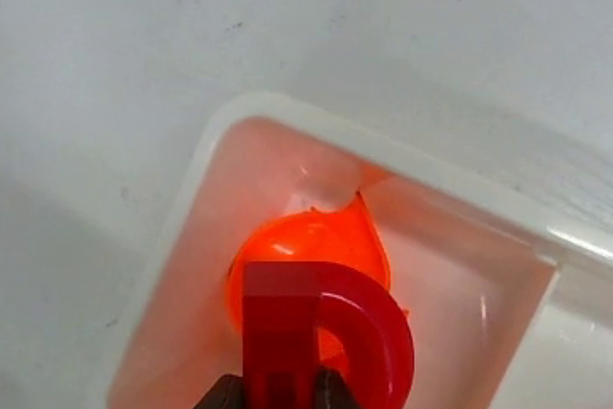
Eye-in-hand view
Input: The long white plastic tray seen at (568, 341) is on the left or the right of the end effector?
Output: The lateral correction needed for the long white plastic tray is to the right.
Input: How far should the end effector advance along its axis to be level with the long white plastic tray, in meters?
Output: Along the tool axis, the long white plastic tray sits beyond the tool tip by 0.037 m.
